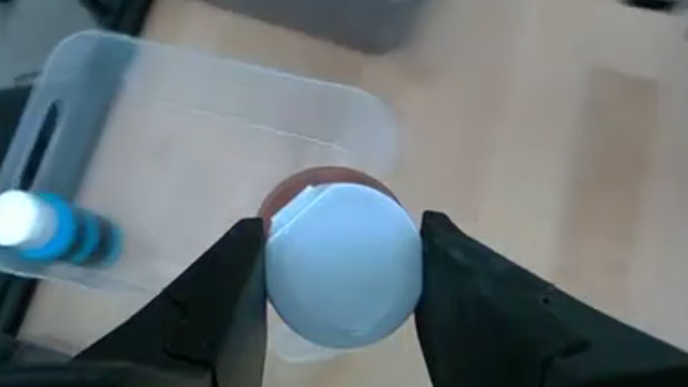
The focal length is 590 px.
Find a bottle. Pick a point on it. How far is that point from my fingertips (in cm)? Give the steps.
Where the fingertips would meet: at (334, 237), depth ≈ 11.0 cm
Bottle: at (31, 225), depth ≈ 27.7 cm
Ahead = object depth - fingertip depth = 27.7 - 11.0 = 16.7 cm
Right of the fingertips ≈ -12.8 cm
Down from the fingertips ≈ 2.4 cm
Straight-line distance = √(ahead² + right² + down²) = √(16.7² + (-12.8)² + 2.4²) = 21.2 cm
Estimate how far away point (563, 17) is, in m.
0.393
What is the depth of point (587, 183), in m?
0.357
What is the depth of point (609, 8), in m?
0.391
